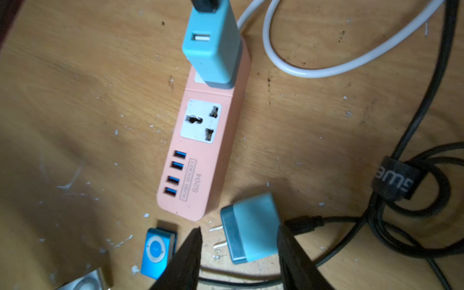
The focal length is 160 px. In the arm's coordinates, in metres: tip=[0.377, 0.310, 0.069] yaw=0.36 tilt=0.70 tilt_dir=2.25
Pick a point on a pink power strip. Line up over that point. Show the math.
Pink power strip: pixel (208, 160)
Going straight down, the gripper lands at: (246, 222)
Gap right in the image: about -0.031 m
Gap up in the image: about 0.045 m
Image right, in the arm's axes = (cos(yaw), sin(yaw)) = (cos(0.36), sin(0.36)) = (0.936, 0.352)
Image up, in the arm's axes = (-sin(yaw), cos(yaw)) = (-0.352, 0.936)
Move = gap right * image right + gap up * image up = -0.031 * (0.936, 0.352) + 0.045 * (-0.352, 0.936) = (-0.045, 0.031) m
Target = tip + move = (0.377, 0.310) + (-0.045, 0.031) = (0.332, 0.341) m
Distance to move = sqrt((-0.045)^2 + 0.031^2) = 0.055 m
Lined up before moving (within 0.02 m)? 0.055 >= 0.02, so no
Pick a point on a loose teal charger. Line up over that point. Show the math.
Loose teal charger: pixel (251, 226)
Going straight down, the gripper lands at: (246, 222)
Gap right in the image: about 0.005 m
Gap up in the image: about -0.002 m
Image right, in the arm's axes = (cos(yaw), sin(yaw)) = (cos(0.36), sin(0.36)) = (0.936, 0.352)
Image up, in the arm's axes = (-sin(yaw), cos(yaw)) = (-0.352, 0.936)
Move = gap right * image right + gap up * image up = 0.005 * (0.936, 0.352) + (-0.002) * (-0.352, 0.936) = (0.005, 0.000) m
Target = tip + move = (0.377, 0.310) + (0.005, 0.000) = (0.382, 0.310) m
Distance to move = sqrt(0.005^2 + 0.000^2) = 0.005 m
Lined up before moving (within 0.02 m)? 0.005 < 0.02, so yes
